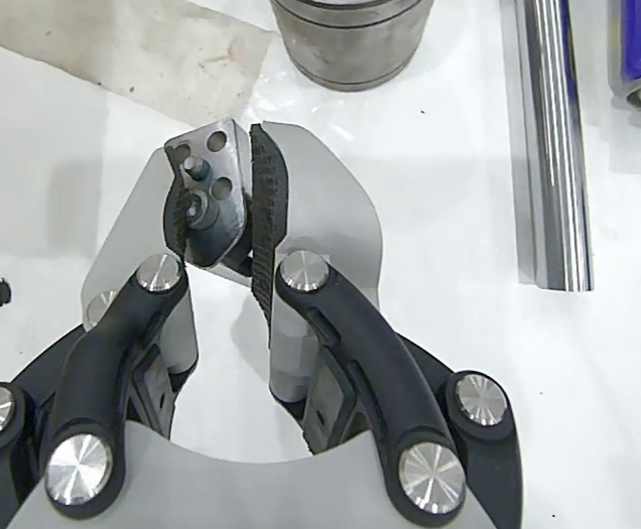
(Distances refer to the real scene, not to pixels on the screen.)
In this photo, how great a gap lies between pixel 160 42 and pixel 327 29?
9.1cm

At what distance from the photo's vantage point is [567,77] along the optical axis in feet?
0.494

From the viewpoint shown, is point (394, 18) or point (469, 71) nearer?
point (394, 18)

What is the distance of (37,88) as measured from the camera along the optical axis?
18.2 centimetres

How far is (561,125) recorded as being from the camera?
153 millimetres

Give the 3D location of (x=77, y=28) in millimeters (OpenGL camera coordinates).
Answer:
(-104, 95, -179)

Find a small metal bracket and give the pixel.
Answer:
(208, 192)

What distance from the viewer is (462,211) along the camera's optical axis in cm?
16.9

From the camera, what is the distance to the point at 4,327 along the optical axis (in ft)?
0.611

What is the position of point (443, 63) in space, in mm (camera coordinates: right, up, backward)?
(43, 69, -167)

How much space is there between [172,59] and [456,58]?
108 millimetres

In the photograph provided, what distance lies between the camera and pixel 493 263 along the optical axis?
0.169 meters

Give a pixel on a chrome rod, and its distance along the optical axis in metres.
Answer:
(538, 1), 0.149 metres

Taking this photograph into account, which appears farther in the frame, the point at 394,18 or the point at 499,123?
the point at 499,123

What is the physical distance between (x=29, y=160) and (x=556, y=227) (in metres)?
0.195

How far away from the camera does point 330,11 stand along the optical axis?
0.359 feet

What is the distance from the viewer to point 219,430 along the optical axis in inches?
7.13

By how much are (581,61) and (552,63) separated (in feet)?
0.067
